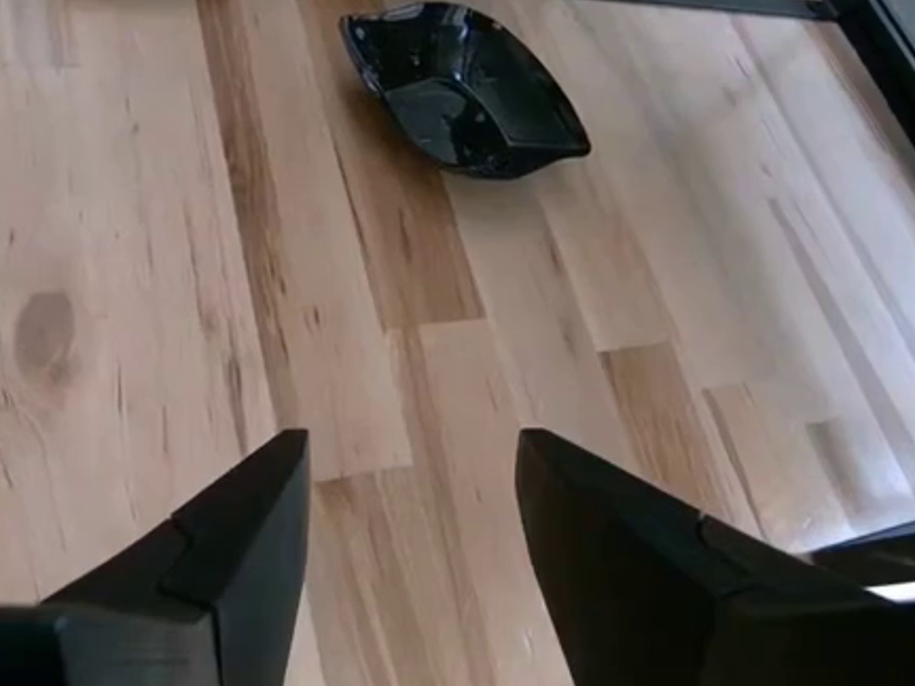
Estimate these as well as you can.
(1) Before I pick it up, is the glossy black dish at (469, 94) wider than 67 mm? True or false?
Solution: True
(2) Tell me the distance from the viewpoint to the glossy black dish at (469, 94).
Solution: ~283 mm
